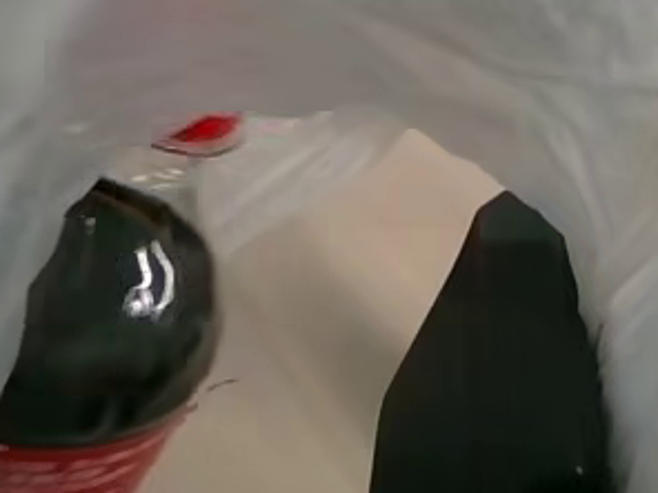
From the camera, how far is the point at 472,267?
6.9 centimetres

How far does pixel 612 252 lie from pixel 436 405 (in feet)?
0.056

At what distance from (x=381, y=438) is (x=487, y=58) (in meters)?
0.037

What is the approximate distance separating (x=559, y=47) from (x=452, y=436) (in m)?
0.036

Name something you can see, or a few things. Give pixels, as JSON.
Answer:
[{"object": "bottle", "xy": [96, 371]}]

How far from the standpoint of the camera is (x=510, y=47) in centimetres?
7.9

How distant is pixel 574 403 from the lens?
5.8 cm

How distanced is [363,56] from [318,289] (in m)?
0.313

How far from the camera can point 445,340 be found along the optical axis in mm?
65

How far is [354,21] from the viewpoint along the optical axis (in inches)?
3.76

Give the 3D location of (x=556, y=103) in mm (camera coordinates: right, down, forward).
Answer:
(20, -12, 74)

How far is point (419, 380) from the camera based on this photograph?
6.4cm

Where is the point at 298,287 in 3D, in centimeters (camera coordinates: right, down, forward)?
(-1.2, 1.8, 40.2)

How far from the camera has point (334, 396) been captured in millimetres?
353

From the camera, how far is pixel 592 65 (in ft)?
0.238
